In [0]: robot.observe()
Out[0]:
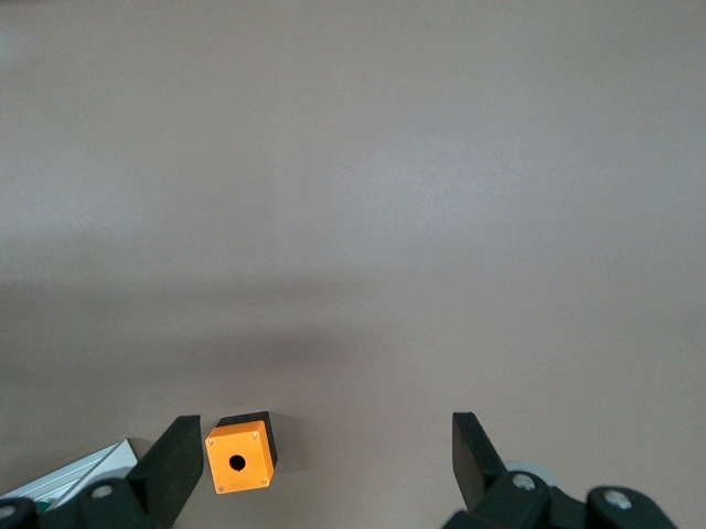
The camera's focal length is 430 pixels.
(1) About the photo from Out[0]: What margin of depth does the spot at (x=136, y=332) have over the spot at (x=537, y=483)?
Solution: 19.8 inches.
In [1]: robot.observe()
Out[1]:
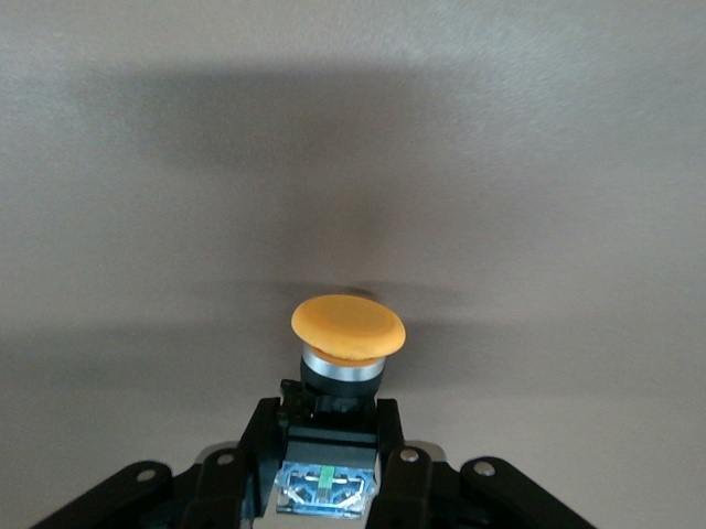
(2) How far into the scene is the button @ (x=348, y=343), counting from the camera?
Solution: 5.5 inches.
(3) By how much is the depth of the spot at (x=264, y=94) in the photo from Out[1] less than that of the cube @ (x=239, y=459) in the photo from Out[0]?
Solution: 16.7 inches.
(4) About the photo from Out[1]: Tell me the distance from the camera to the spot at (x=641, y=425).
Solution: 7.3 inches.
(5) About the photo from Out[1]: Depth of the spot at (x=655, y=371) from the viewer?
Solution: 6.9 inches.
